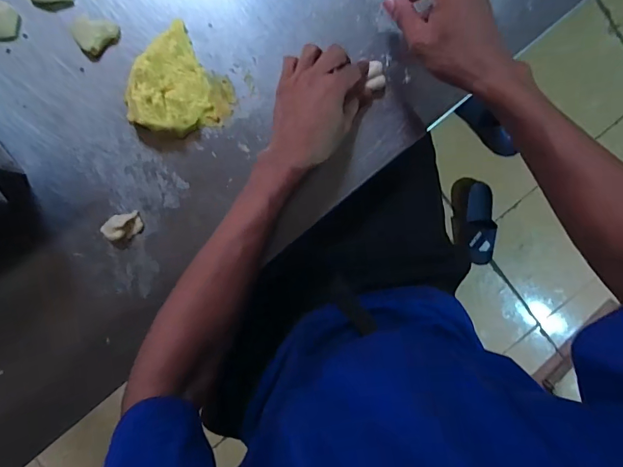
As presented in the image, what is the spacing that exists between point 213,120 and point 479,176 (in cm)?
111.0

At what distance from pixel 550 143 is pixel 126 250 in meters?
0.462

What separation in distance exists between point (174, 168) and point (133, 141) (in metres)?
0.054

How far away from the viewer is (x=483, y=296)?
147.1 centimetres

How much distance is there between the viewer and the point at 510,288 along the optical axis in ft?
4.730

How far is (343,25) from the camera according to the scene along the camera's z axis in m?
0.480

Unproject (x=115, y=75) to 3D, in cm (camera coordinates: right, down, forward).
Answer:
(-22.3, -18.0, 47.3)

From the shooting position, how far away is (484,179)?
1356mm

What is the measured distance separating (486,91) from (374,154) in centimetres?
14.8

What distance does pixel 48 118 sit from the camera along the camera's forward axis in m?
0.470

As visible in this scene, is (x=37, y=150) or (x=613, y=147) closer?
(x=37, y=150)

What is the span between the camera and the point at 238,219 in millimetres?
397

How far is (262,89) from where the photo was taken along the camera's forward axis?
0.481 m

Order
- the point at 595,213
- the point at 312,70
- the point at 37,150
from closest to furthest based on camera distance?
the point at 595,213, the point at 312,70, the point at 37,150

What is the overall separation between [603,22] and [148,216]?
1.702m

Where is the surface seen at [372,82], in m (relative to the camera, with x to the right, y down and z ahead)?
(0.072, -0.177, 0.478)

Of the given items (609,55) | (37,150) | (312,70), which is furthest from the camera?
(609,55)

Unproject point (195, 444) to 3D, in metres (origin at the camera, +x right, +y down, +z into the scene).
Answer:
(-0.091, 0.166, 0.317)

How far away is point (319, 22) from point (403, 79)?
11.8cm

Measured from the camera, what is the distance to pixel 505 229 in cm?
137.7

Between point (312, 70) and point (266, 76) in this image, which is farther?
point (266, 76)

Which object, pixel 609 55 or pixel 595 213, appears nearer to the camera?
pixel 595 213

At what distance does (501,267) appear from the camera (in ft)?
4.675
